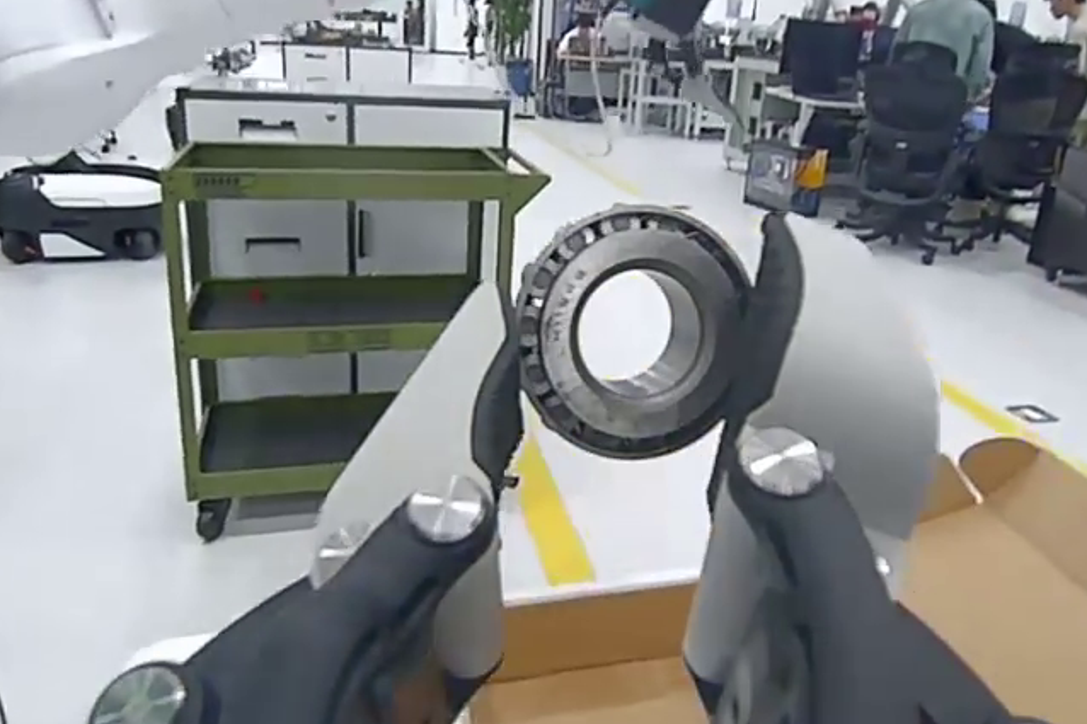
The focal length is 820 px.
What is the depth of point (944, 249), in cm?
407.9
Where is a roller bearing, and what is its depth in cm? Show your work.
Location: (634, 426)
Edges: (598, 453), (650, 206)
Size in the image = sqrt((650 - 598)^2 + (453 - 206)^2) = 252 px
True size ≈ 4.0 cm
Depth = focal length * true size / size in the image = 820 * 4.0 / 252 = 13.0 cm
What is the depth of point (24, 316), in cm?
278.2
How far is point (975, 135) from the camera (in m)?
3.90
